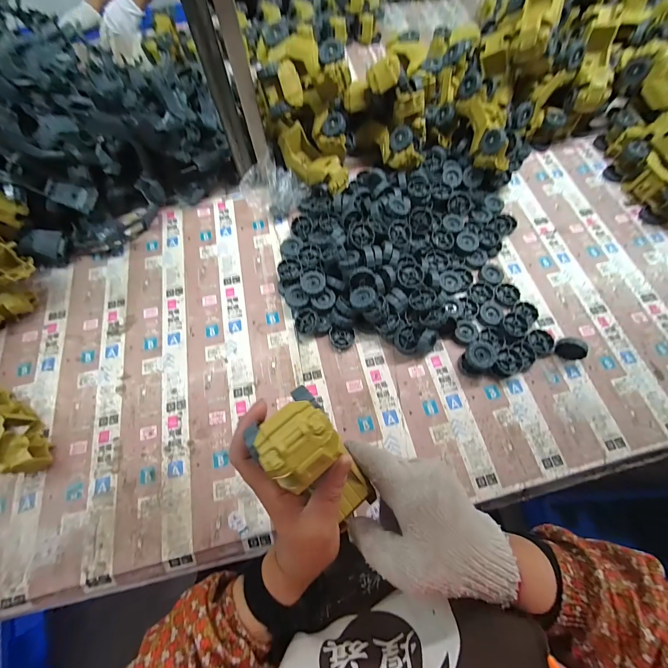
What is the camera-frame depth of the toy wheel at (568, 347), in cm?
45.4
